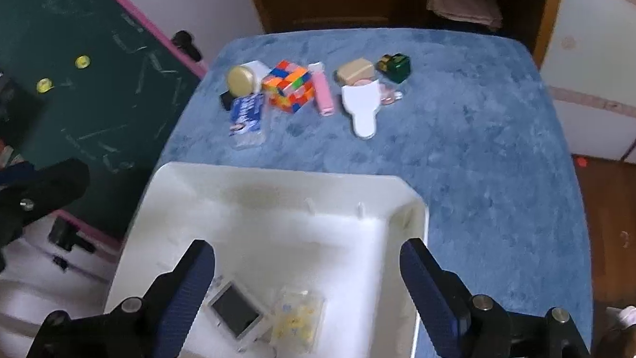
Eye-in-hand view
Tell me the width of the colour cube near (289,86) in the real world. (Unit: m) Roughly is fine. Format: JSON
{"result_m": 0.07}
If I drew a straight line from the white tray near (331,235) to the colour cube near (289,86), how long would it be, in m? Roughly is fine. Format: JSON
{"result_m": 0.22}
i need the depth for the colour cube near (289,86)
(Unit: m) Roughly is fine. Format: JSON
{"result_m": 0.41}
